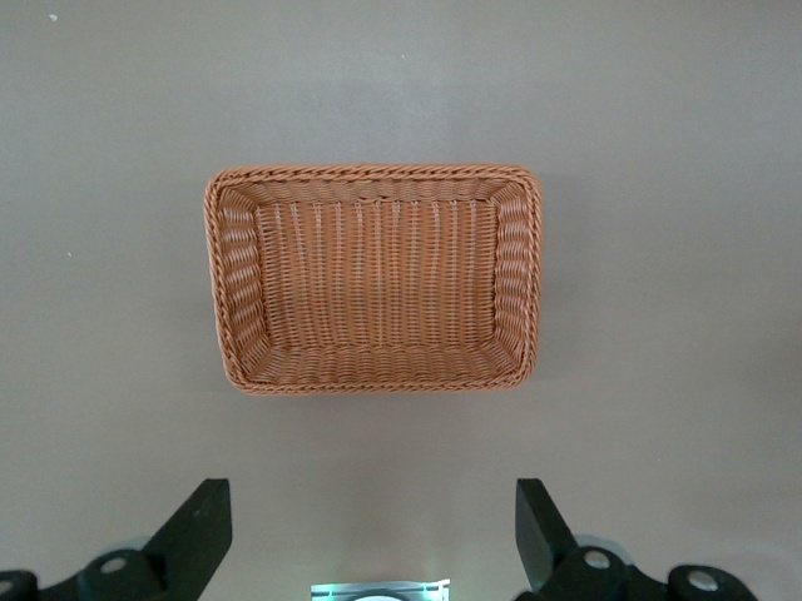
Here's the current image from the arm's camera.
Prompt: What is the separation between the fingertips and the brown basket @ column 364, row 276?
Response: Roughly 41.6 centimeters.

